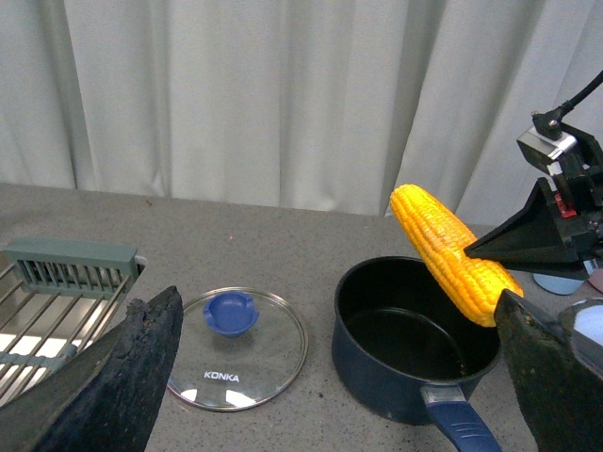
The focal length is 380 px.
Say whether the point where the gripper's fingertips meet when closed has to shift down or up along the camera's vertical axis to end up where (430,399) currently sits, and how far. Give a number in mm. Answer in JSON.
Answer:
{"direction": "down", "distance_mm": 120}

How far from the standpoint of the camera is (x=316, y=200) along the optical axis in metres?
0.71

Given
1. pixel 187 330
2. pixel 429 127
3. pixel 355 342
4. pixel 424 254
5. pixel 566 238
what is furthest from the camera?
pixel 429 127

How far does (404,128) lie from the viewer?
62.0 centimetres

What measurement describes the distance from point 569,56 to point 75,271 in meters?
0.80

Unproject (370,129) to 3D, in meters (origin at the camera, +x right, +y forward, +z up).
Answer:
(0.113, 0.608, 0.167)

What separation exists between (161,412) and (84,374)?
0.35 metres

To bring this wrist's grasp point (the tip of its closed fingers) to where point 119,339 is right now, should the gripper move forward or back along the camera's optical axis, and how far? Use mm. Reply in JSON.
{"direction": "back", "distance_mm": 26}

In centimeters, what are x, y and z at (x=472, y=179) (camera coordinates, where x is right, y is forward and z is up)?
(29.5, 64.5, 9.2)

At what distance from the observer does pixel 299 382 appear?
1.329 ft

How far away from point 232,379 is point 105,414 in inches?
14.06

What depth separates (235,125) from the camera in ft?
2.04

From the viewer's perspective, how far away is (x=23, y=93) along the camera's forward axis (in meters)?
0.61

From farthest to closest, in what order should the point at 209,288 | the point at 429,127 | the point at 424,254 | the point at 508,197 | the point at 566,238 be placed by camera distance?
the point at 508,197 > the point at 429,127 > the point at 209,288 > the point at 424,254 > the point at 566,238

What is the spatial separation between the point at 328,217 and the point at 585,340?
2.017 ft

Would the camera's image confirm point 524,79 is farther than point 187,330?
Yes

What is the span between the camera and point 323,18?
0.54 m

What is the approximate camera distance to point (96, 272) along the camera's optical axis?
1.888 feet

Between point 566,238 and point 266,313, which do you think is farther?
point 266,313

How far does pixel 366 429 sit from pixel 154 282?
1.099 ft

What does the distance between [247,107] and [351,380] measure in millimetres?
439

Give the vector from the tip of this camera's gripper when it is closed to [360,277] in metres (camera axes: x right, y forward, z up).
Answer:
(0.059, 0.341, -0.034)

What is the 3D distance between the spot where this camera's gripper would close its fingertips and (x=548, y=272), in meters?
0.24

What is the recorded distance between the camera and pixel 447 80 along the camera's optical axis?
555 mm

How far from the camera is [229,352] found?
0.43 meters

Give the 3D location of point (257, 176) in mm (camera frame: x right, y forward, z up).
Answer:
(-78, 676, 101)
